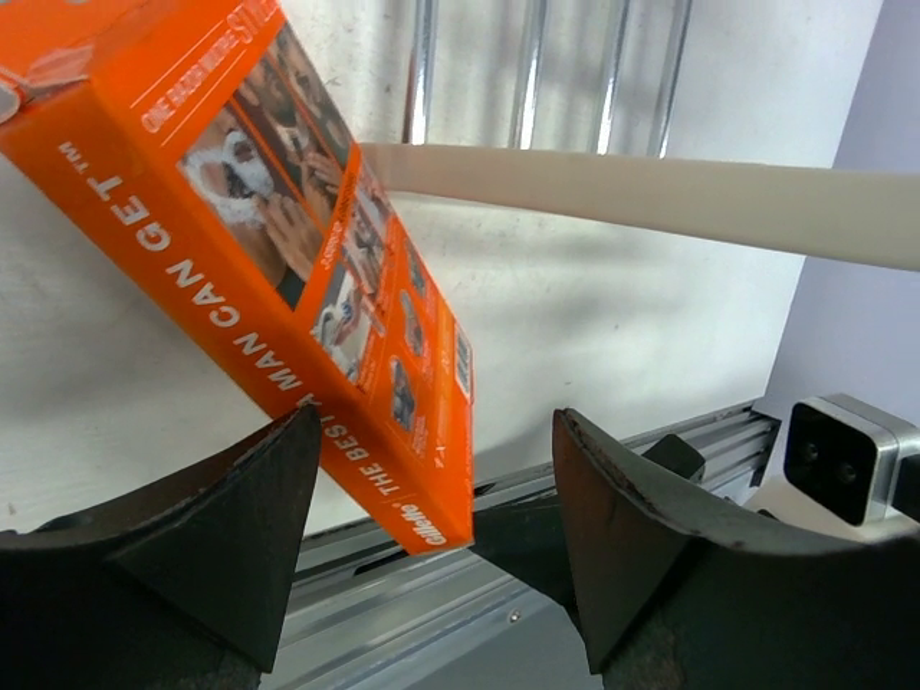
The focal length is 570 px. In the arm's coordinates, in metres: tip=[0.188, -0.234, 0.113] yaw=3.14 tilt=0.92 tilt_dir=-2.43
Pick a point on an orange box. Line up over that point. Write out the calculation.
Orange box: pixel (177, 122)
Spot straight below the gripper: (394, 395)
Gap right in the picture ≈ -0.049 m
Gap up in the picture ≈ 0.071 m
Picture right, in the arm's axes = (cos(yaw), sin(yaw)) = (cos(3.14), sin(3.14)) = (-1.000, 0.002)
Picture up, in the arm's axes = (-sin(yaw), cos(yaw)) = (-0.002, -1.000)
Move = gap right · picture right + gap up · picture up = -0.049 · (-1.000, 0.002) + 0.071 · (-0.002, -1.000) = (0.049, -0.071) m
Goal = tip + move = (0.188, -0.234) + (0.049, -0.071) = (0.237, -0.305) m
Length of the move = √(0.049² + (-0.071)²) = 0.086 m
Lined up to begin with (within 0.02 m)? 0.086 ≥ 0.02, so no
